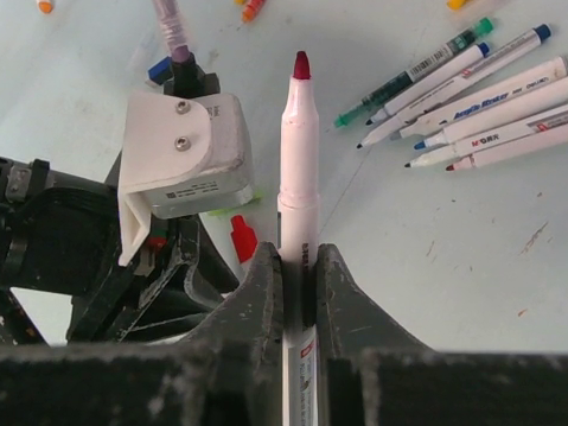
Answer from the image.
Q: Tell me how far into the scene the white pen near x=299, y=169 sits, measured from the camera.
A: About 0.114 m.
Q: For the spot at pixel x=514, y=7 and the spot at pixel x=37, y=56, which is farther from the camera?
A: The spot at pixel x=37, y=56.
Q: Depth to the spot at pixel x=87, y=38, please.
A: About 0.506 m.
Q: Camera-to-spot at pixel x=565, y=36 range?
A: About 0.288 m.
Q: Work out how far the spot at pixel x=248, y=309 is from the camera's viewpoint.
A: About 0.096 m.
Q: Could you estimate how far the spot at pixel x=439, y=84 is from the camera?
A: About 0.312 m.
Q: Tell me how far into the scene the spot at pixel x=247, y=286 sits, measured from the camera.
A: About 0.109 m.
